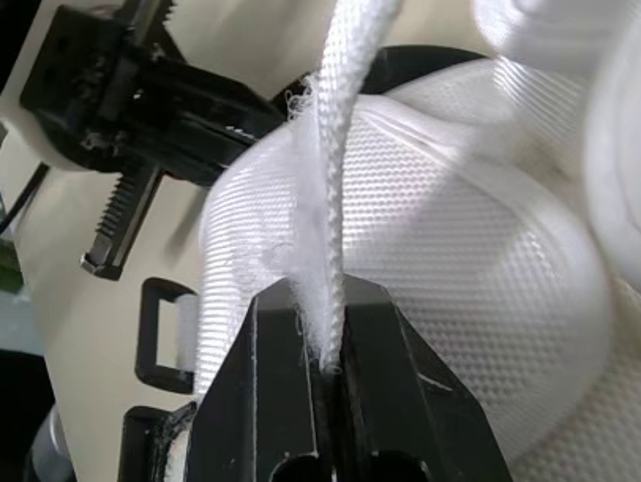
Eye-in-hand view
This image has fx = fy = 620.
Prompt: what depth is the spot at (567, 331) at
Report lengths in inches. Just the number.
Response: 3.7

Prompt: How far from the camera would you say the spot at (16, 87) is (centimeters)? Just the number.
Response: 17.9

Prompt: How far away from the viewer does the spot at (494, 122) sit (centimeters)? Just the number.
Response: 13.7

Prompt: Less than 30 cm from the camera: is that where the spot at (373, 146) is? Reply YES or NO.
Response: YES

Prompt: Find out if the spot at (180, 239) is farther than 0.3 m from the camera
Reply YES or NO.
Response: NO

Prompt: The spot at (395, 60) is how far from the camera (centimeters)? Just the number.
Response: 17.6

